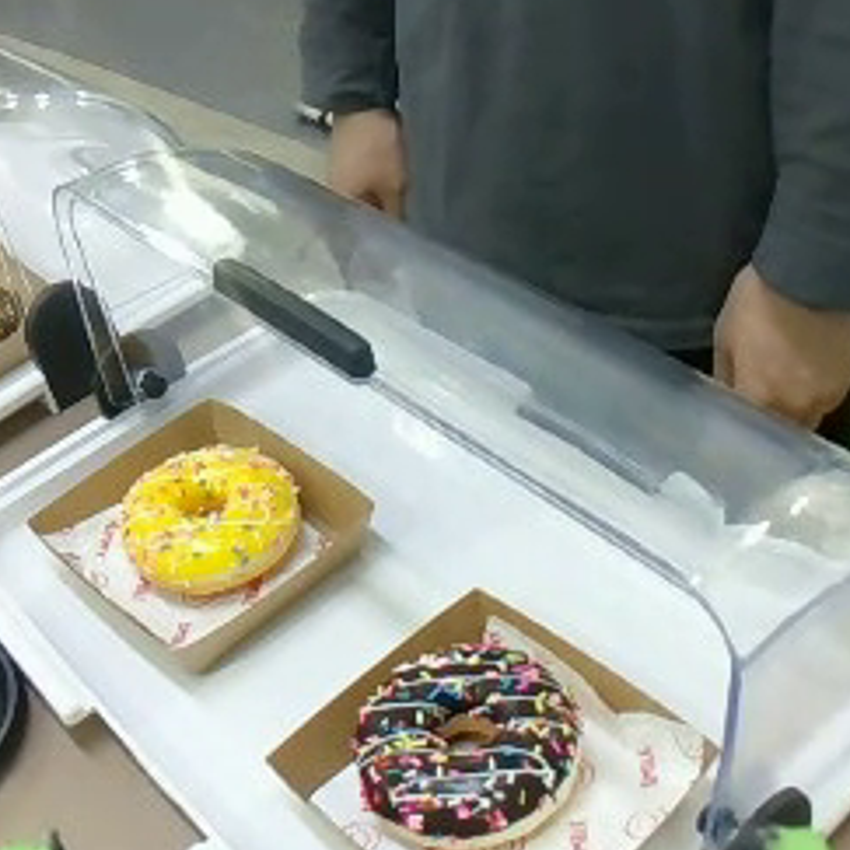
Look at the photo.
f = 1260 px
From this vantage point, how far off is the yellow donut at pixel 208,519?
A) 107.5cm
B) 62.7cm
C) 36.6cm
B
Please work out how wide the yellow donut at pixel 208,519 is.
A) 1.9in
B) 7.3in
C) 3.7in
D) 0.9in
C
